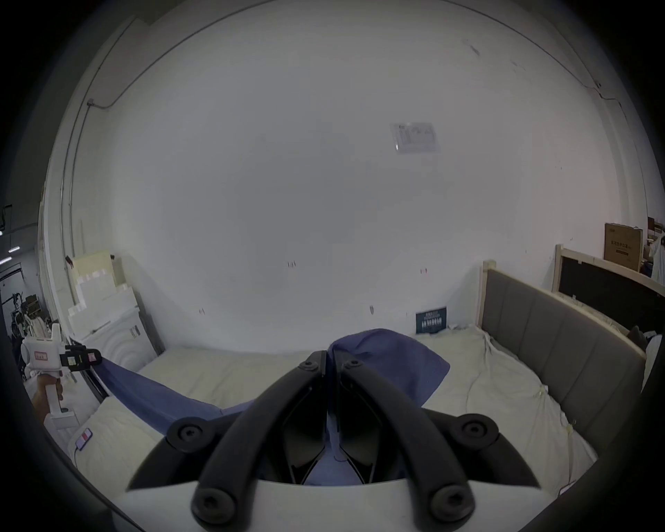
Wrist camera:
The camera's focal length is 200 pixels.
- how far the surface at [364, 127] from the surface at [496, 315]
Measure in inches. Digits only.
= 40.7
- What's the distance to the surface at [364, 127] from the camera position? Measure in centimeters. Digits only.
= 74.0
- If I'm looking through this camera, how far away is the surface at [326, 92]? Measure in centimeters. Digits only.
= 70.2
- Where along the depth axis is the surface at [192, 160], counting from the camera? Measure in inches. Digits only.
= 31.0
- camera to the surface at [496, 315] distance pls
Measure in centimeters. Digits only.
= 66.3
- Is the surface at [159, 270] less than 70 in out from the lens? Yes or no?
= Yes.
